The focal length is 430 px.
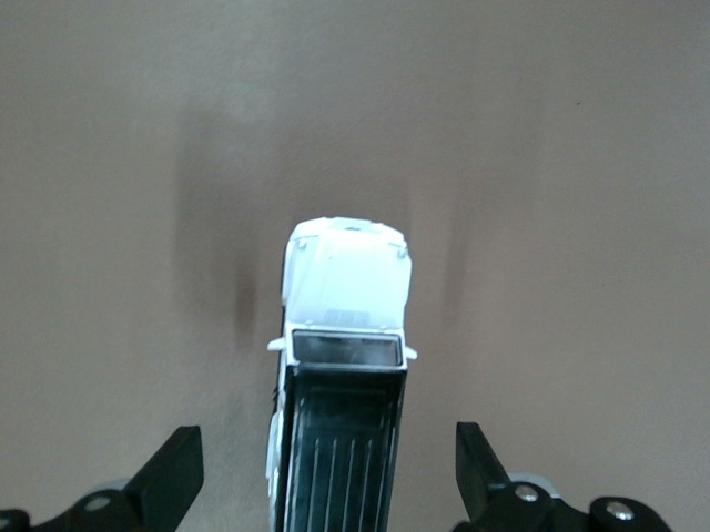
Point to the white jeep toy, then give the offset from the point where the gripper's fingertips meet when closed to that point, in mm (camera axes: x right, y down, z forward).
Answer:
[345,378], offset (6, -25, -17)

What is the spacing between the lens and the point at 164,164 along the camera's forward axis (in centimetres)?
17.9

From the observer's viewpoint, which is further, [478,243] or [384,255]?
[478,243]

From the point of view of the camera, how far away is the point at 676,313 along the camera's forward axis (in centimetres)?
22.3

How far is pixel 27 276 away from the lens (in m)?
0.177

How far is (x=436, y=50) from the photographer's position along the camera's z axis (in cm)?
18.8

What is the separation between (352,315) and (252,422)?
78mm

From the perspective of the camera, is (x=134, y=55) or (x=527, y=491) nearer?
(x=527, y=491)

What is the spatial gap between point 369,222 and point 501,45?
0.326 ft

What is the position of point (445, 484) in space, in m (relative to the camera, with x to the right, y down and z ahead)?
(0.044, 0.109, 0.218)

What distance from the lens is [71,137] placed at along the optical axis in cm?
17.3

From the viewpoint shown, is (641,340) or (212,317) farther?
(641,340)

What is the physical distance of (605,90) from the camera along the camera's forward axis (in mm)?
201

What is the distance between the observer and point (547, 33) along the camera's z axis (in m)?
0.194

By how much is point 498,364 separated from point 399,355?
0.262 feet

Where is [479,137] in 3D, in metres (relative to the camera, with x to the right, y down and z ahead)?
(0.055, -0.061, 0.196)

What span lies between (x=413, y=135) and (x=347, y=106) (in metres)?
0.031

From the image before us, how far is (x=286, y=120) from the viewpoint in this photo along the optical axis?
0.601 ft
